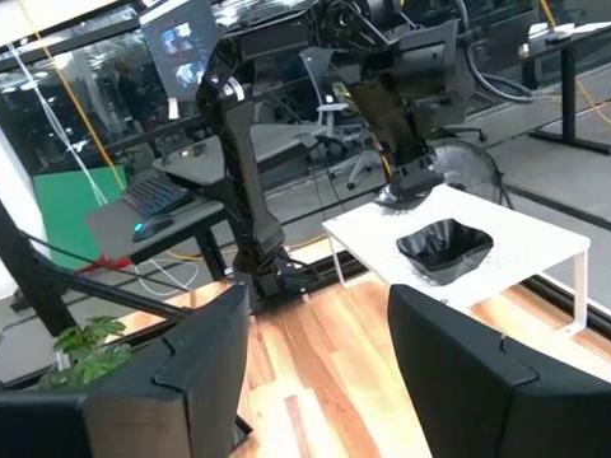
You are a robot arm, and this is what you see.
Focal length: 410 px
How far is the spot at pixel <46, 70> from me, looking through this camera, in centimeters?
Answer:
about 343.9 cm
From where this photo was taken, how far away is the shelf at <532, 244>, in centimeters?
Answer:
about 51.9 cm
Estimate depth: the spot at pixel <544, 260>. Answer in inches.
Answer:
about 19.1 in
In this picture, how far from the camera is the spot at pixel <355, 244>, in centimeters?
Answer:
about 63.8 cm
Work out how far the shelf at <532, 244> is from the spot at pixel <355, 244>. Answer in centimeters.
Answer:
about 23.5 cm
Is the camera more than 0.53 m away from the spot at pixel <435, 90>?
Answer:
no
